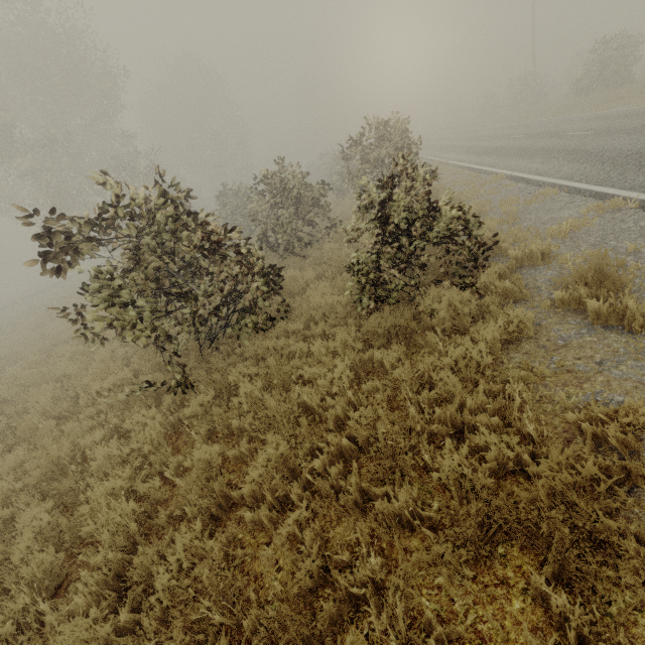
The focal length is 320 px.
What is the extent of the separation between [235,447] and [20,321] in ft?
85.9

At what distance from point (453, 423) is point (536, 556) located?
134cm

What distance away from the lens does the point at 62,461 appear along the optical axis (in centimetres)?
486

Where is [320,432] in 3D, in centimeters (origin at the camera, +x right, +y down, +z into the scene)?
(-2, 136, 399)

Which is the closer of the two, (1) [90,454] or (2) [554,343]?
(2) [554,343]

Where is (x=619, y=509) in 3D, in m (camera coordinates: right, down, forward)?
(2.30, 1.45, 2.50)

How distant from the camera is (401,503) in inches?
112

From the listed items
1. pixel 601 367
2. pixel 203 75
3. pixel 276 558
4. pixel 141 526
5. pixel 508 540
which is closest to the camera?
pixel 508 540

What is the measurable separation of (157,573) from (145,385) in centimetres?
352

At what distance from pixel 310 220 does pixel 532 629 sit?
11.6m

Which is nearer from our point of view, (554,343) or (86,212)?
(554,343)

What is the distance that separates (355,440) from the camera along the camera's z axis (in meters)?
3.90

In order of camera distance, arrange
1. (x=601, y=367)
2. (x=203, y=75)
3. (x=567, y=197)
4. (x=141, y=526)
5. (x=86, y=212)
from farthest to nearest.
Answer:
(x=203, y=75) > (x=567, y=197) > (x=86, y=212) > (x=141, y=526) > (x=601, y=367)

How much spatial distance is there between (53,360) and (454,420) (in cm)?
1249

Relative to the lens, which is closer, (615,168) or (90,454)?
(90,454)

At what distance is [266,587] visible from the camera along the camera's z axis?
293 cm

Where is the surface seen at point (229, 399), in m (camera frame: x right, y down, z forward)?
(-1.61, 1.33, 5.56)

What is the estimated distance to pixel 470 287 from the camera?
17.8 ft

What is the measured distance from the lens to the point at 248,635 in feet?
8.38

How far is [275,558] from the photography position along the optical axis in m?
3.12

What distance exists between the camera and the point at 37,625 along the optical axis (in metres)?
3.03

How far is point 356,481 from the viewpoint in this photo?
125 inches
